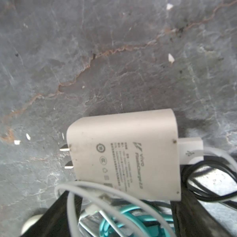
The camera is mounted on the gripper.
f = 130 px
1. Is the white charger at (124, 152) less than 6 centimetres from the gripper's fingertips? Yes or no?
Yes.
